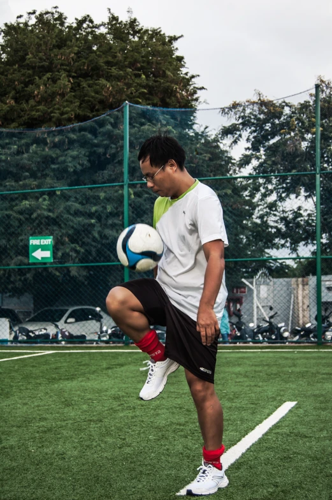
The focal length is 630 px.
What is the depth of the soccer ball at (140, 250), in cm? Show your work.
Edges: (140, 223), (140, 272)
True span ≈ 25.9 cm
Span in the image = 272 - 223 = 49 px
Depth = focal length * true span / span in the image = 630 * 25.9 / 49 = 333.0 cm
